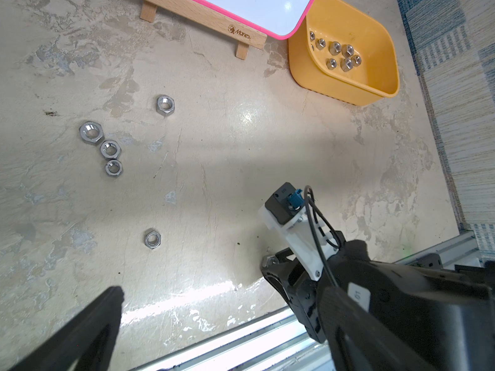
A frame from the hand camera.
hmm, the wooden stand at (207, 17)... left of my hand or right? Left, that's it.
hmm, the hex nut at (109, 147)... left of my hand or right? Left, that's it.
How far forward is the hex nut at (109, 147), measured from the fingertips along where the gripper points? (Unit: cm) Approximately 18.7 centimeters.
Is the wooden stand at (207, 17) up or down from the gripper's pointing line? Go up.
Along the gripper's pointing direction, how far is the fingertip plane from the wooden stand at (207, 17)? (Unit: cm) Something like 28.6 centimeters.
